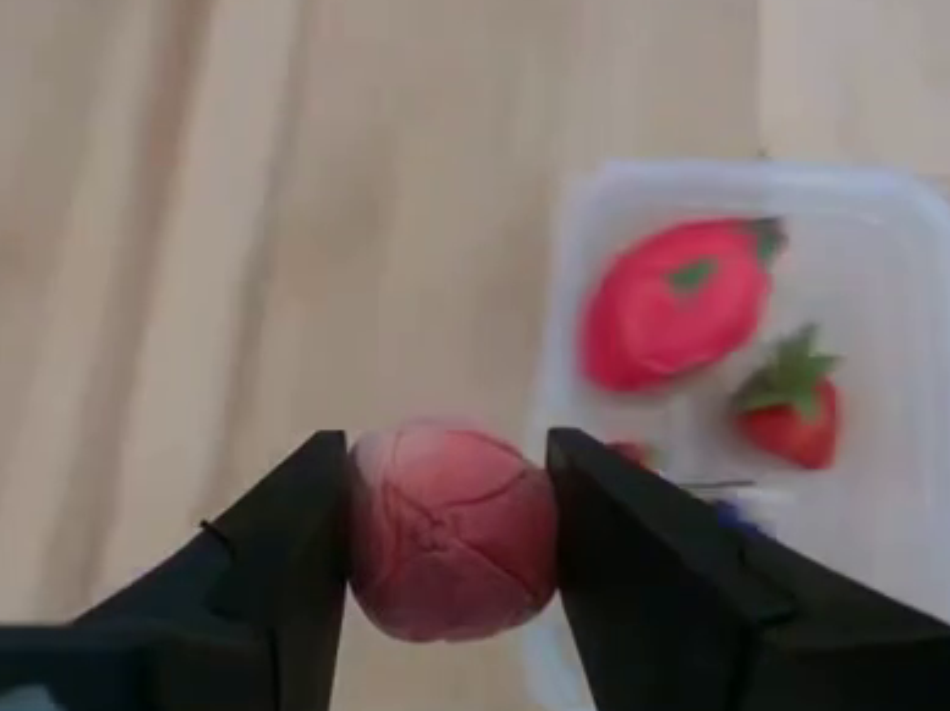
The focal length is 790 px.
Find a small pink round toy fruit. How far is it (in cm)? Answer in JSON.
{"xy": [450, 497], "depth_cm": 9.4}
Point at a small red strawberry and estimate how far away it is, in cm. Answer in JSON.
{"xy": [787, 406], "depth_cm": 24.6}
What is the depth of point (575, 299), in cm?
27.1
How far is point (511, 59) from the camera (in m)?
0.328
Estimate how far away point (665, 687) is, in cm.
7.0
